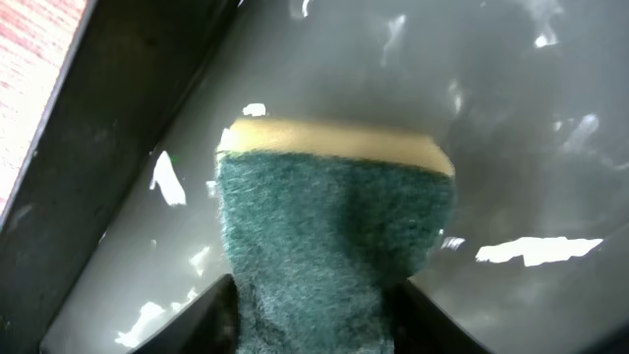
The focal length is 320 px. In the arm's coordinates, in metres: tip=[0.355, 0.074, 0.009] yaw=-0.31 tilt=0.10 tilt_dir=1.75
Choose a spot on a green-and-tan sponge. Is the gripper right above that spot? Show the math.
Green-and-tan sponge: pixel (337, 192)
Where the gripper would land: (311, 290)
Gap right in the picture: about 0.007 m
Gap up in the picture: about 0.038 m
Picture right, in the arm's axes = (cos(yaw), sin(yaw)) = (cos(-0.31), sin(-0.31)) = (0.952, -0.305)
Picture up, in the arm's axes = (-sin(yaw), cos(yaw)) = (0.305, 0.952)
Move = gap right * picture right + gap up * picture up = 0.007 * (0.952, -0.305) + 0.038 * (0.305, 0.952) = (0.018, 0.034) m
New position = tip + move = (0.355, 0.074) + (0.018, 0.034) = (0.373, 0.108) m
Distance to move = sqrt(0.018^2 + 0.034^2) = 0.038 m
Lined up (within 0.02 m)? 0.038 >= 0.02, so no
